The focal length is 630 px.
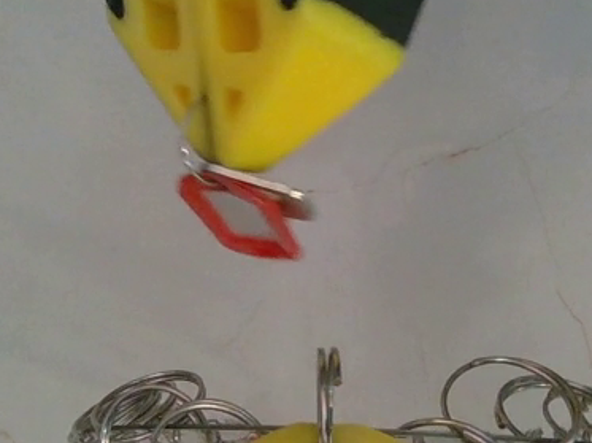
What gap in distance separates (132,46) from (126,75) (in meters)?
0.255

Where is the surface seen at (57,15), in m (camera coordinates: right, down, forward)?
(-0.151, -0.131, 0.400)

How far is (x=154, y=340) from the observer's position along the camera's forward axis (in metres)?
0.300

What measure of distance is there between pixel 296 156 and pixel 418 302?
96 mm

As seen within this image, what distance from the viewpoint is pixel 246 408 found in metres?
0.276

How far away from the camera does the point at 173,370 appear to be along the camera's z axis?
291 mm

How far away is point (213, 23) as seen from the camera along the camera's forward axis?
110mm

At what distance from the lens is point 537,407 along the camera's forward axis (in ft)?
0.805

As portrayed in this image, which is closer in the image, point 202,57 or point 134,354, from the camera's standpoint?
point 202,57

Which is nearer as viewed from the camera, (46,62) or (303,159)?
(303,159)

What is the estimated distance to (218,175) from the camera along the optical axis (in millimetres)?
120

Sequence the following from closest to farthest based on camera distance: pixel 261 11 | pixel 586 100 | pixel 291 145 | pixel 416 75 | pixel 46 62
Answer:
pixel 261 11 → pixel 291 145 → pixel 586 100 → pixel 416 75 → pixel 46 62

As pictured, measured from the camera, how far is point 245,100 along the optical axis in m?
0.112

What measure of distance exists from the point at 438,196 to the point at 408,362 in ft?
0.255

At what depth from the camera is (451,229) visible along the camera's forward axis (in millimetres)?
280

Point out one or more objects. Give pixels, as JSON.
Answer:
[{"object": "key", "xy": [243, 215]}, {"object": "keyring", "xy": [327, 394]}]

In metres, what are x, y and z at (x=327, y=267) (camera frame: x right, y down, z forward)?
(0.015, 0.021, 0.289)

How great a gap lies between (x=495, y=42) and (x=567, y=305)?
0.446 ft
